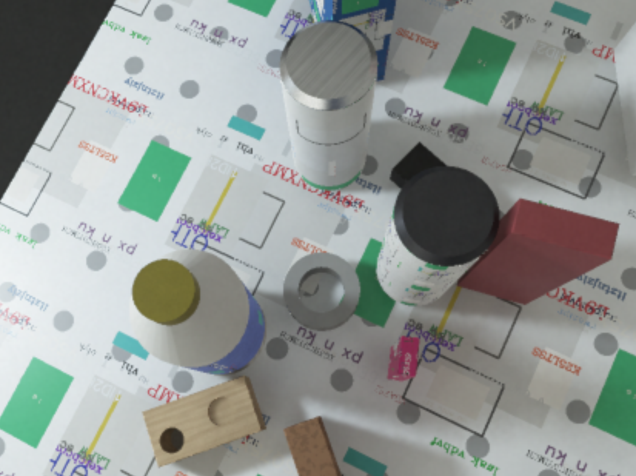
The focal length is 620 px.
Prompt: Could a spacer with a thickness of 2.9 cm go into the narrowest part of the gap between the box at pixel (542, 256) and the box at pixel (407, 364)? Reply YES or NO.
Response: YES

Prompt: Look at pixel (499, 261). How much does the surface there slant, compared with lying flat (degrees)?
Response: About 90 deg

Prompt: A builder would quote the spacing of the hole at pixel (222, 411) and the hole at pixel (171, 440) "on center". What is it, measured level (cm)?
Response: About 3.8 cm

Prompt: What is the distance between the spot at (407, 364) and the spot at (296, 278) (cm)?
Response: About 10.7 cm

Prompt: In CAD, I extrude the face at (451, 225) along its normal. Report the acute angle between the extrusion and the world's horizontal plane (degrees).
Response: About 90 deg

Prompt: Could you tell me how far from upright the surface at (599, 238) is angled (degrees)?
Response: About 90 deg

